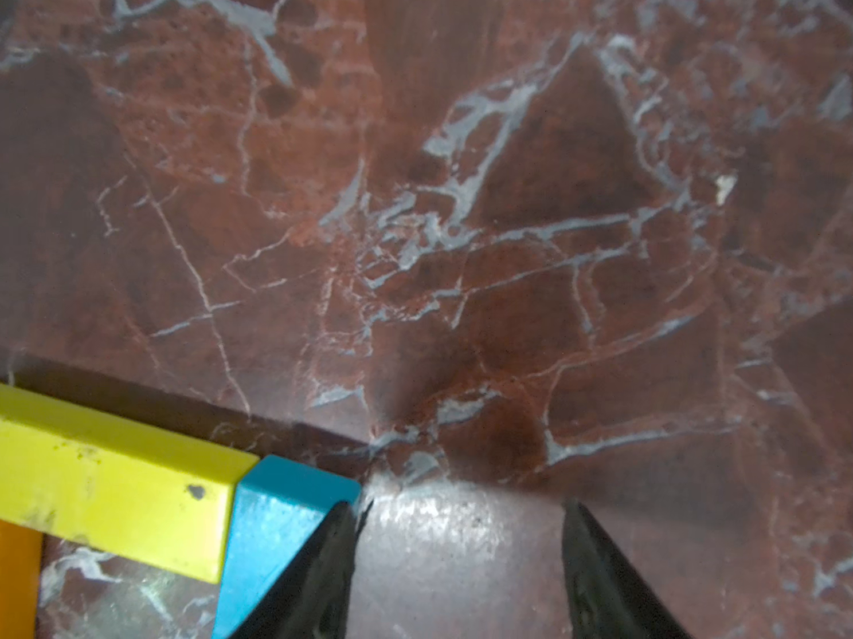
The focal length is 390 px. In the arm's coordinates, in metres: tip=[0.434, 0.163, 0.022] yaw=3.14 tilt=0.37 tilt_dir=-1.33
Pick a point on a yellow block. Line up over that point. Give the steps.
Yellow block: at (110, 482)
Spot straight below the gripper: (461, 484)
Offset right in the image ≈ -0.092 m
Offset up in the image ≈ 0.003 m
Image right, in the arm's axes = (cos(yaw), sin(yaw)) = (cos(3.14), sin(3.14)) = (-1.000, 0.002)
Image up, in the arm's axes = (-sin(yaw), cos(yaw)) = (-0.002, -1.000)
Move = offset right * image right + offset up * image up = -0.092 * (-1.000, 0.002) + 0.003 * (-0.002, -1.000) = (0.092, -0.003) m
New position = tip + move = (0.434, 0.163) + (0.092, -0.003) = (0.526, 0.160) m
Length of the move = sqrt(0.092^2 + (-0.003)^2) = 0.092 m
Lined up before the move (within 0.02 m)? 0.092 >= 0.02, so no
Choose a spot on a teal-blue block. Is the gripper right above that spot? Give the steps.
Teal-blue block: at (286, 494)
Spot straight below the gripper: (461, 484)
Offset right in the image ≈ -0.044 m
Offset up in the image ≈ 0.002 m
Image right, in the arm's axes = (cos(yaw), sin(yaw)) = (cos(3.14), sin(3.14)) = (-1.000, 0.002)
Image up, in the arm's axes = (-sin(yaw), cos(yaw)) = (-0.002, -1.000)
Move = offset right * image right + offset up * image up = -0.044 * (-1.000, 0.002) + 0.002 * (-0.002, -1.000) = (0.044, -0.002) m
New position = tip + move = (0.434, 0.163) + (0.044, -0.002) = (0.478, 0.161) m
Length of the move = sqrt(0.044^2 + (-0.002)^2) = 0.044 m
Lined up (within 0.02 m)? 0.044 >= 0.02, so no
